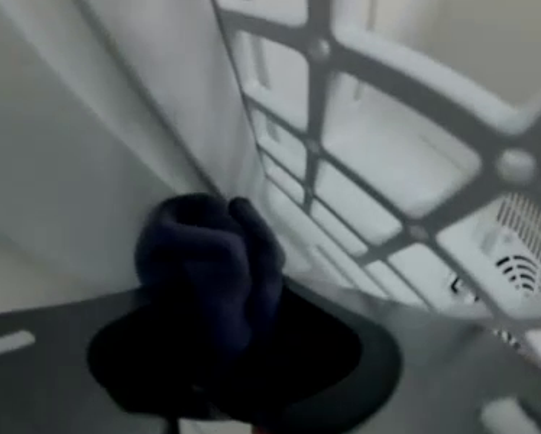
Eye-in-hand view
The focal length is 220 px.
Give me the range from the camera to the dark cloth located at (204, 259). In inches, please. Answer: 3
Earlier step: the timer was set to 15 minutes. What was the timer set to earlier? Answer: 15 minutes
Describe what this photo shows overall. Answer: A bunched dark blue cloth sits near the middle, just above a black rounded shape at the bottom. A grey lattice with large openings runs down the right side, with pale surfaces behind it. The left side is a plain, pale grey surface, and the picture is somewhat blurry.
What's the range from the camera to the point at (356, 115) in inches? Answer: 6
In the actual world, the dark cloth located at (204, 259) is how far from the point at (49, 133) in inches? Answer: 3
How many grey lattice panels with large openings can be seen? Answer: One
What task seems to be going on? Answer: Handling or moving a piece of cloth
